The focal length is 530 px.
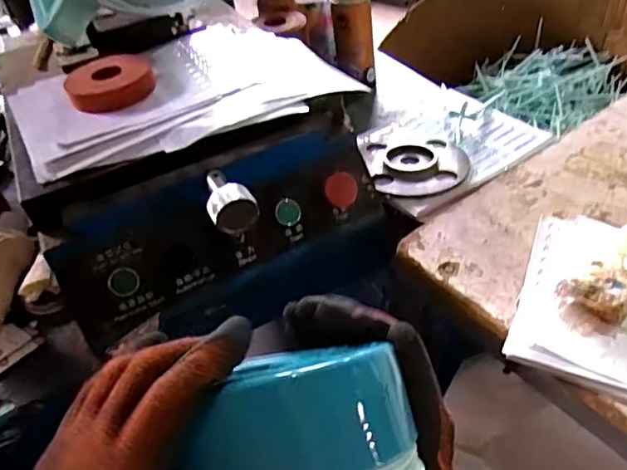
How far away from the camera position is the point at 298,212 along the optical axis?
60.3 centimetres

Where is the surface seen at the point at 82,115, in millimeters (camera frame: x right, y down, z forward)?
(-261, -136, 627)

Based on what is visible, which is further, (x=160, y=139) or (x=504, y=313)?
(x=160, y=139)

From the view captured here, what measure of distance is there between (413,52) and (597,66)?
1.375ft

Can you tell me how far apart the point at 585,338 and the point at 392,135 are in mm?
422

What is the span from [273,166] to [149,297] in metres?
0.188

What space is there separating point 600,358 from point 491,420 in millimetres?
181

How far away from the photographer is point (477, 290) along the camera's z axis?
53.6 centimetres

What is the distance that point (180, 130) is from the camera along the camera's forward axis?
1.910 feet

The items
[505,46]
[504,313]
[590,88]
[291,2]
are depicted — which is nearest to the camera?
[504,313]

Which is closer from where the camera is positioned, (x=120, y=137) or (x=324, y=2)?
(x=120, y=137)

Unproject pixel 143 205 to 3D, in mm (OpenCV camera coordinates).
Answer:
(-174, -30, 561)

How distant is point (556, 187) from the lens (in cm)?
64.2

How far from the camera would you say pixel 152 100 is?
0.639 metres

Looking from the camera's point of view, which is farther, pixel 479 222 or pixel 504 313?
pixel 479 222

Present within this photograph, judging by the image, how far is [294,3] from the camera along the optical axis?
3.031 ft

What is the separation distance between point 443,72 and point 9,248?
1.016 meters

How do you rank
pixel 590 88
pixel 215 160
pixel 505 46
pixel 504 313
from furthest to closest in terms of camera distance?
1. pixel 505 46
2. pixel 590 88
3. pixel 215 160
4. pixel 504 313

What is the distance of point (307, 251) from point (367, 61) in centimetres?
43.5

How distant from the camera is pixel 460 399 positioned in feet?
1.983

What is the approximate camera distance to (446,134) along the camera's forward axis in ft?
2.542

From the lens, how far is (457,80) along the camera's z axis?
1.338 meters

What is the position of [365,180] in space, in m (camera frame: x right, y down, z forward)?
(0.063, -0.065, 0.632)
